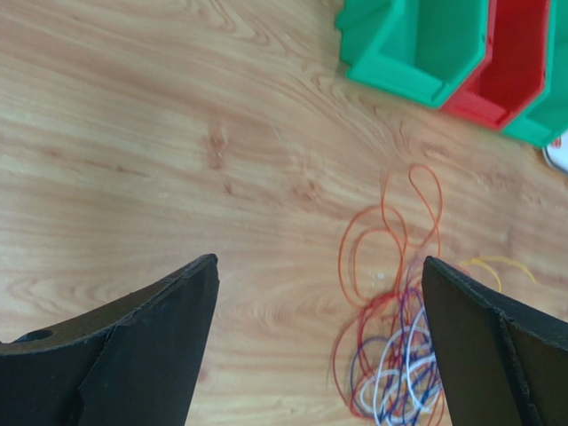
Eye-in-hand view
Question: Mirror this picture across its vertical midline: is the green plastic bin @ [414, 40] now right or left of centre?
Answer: left

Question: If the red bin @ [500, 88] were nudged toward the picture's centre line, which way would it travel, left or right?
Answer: left

